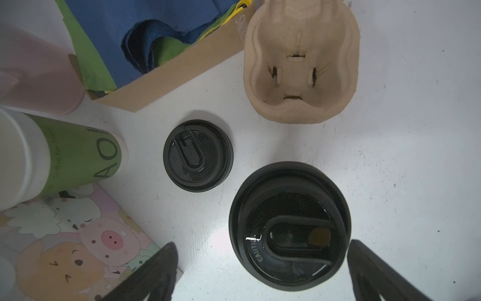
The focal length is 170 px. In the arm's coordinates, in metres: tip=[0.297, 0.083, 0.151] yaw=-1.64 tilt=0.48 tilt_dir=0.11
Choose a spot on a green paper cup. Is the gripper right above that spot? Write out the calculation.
Green paper cup: pixel (55, 156)
Spot straight below the gripper: (258, 236)
Gap right in the image: about -0.193 m
Gap up in the image: about 0.049 m
Image right, in the arm's axes = (cos(yaw), sin(yaw)) = (cos(-1.64), sin(-1.64)) = (-0.069, -0.998)
Image up, in the arm's axes = (-sin(yaw), cos(yaw)) = (0.998, -0.069)
Move = gap right * image right + gap up * image up = -0.193 * (-0.069, -0.998) + 0.049 * (0.998, -0.069) = (0.062, 0.189) m
Target = tip + move = (0.297, 0.083) + (0.062, 0.189) = (0.359, 0.272) m
Length of the move = sqrt(0.062^2 + 0.189^2) = 0.199 m
Lined up (within 0.02 m)? 0.199 >= 0.02, so no
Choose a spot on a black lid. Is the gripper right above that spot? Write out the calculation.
Black lid: pixel (198, 148)
Spot straight below the gripper: (258, 236)
Gap right in the image: about -0.078 m
Gap up in the image: about 0.059 m
Image right, in the arm's axes = (cos(yaw), sin(yaw)) = (cos(-1.64), sin(-1.64)) = (-0.069, -0.998)
Image up, in the arm's axes = (-sin(yaw), cos(yaw)) = (0.998, -0.069)
Move = gap right * image right + gap up * image up = -0.078 * (-0.069, -0.998) + 0.059 * (0.998, -0.069) = (0.064, 0.074) m
Target = tip + move = (0.297, 0.083) + (0.064, 0.074) = (0.361, 0.157) m
Length of the move = sqrt(0.064^2 + 0.074^2) = 0.098 m
Lined up (within 0.02 m)? 0.098 >= 0.02, so no
